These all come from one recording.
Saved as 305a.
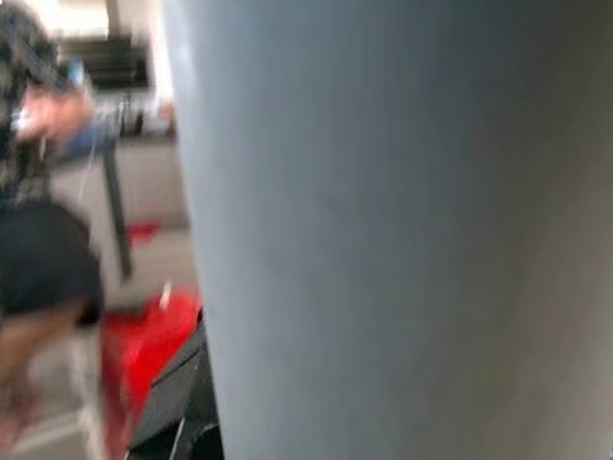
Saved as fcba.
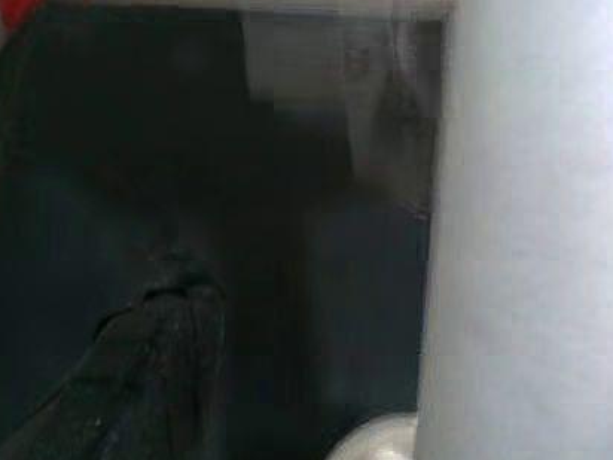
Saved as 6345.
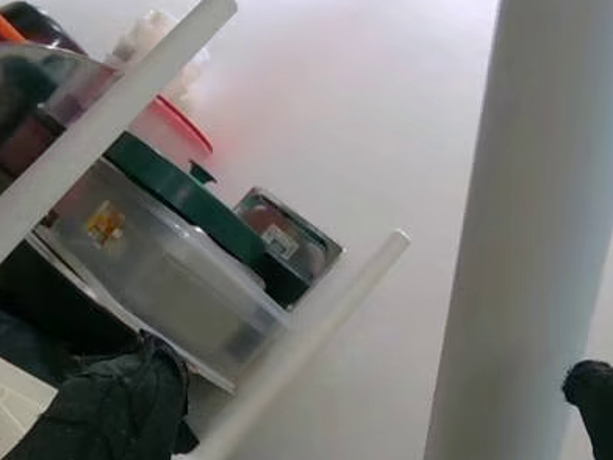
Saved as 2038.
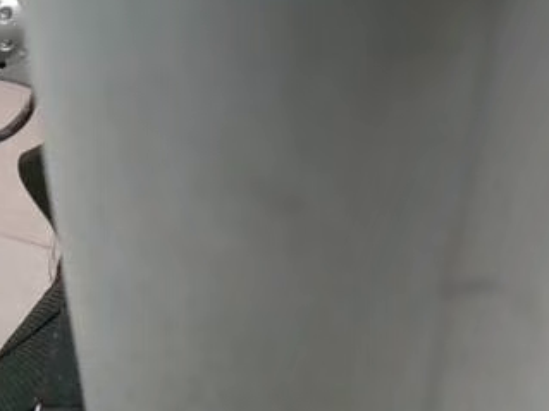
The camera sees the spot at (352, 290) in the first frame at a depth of 49 millimeters.
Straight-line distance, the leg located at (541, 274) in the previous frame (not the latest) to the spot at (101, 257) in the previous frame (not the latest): 857 millimeters.
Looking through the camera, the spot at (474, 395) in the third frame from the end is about 61 millimeters away.
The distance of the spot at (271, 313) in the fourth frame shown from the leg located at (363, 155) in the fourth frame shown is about 15 millimeters.
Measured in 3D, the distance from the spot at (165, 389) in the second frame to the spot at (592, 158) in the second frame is 56 millimeters.
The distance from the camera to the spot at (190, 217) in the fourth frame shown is 53 millimeters.
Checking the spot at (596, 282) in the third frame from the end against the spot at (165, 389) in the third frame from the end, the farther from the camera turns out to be the spot at (165, 389) in the third frame from the end.
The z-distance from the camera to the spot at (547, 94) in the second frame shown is 59 millimeters.
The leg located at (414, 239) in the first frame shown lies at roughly 45 millimeters from the camera.
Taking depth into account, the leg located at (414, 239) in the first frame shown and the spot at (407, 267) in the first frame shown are 3 millimeters apart.
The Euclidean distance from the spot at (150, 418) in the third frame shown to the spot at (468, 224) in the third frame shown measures 62 millimeters.
